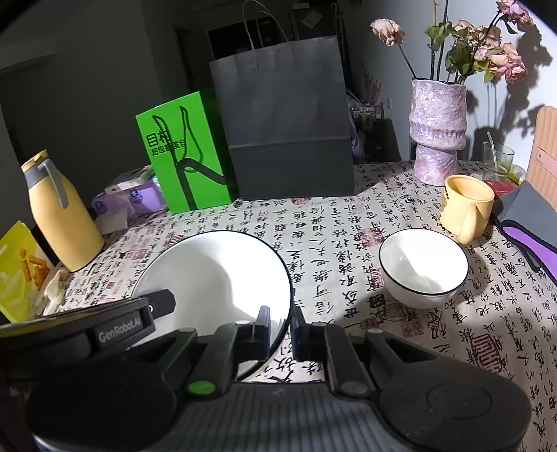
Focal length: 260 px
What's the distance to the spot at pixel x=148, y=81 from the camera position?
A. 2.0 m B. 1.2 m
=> A
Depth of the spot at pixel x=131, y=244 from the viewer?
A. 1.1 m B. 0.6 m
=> B
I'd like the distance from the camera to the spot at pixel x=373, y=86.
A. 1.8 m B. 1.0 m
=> A
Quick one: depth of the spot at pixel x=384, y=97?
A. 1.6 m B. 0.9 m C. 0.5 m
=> A
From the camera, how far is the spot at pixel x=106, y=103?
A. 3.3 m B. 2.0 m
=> B
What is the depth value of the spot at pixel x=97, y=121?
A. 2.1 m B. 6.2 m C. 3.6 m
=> A
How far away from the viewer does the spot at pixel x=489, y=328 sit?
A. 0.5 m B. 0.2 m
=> B
